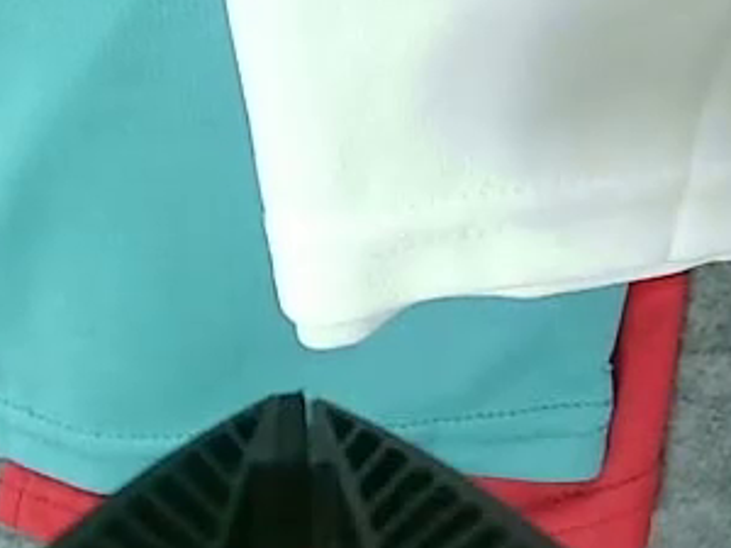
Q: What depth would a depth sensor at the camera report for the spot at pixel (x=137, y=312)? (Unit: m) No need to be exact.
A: 0.20 meters.
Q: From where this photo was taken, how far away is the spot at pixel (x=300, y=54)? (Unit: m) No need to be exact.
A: 0.16 meters.
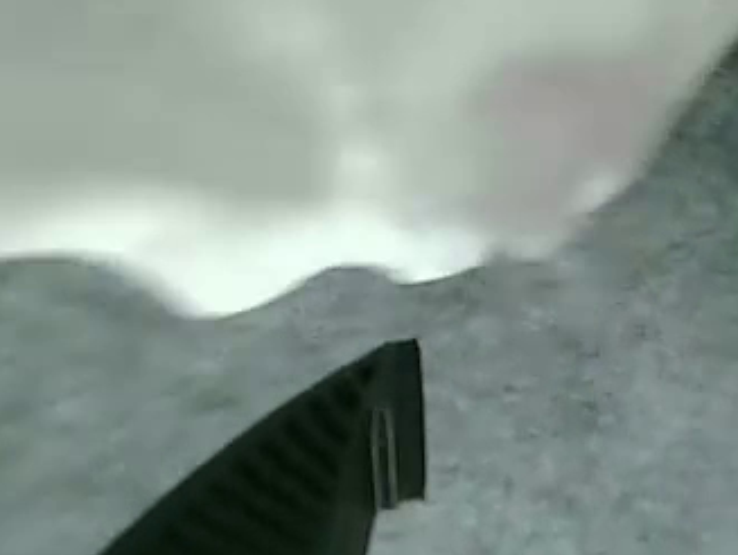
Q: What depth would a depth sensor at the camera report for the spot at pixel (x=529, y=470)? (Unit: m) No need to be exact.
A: 0.19 meters.
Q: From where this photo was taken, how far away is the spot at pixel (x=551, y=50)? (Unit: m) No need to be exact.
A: 0.15 meters.
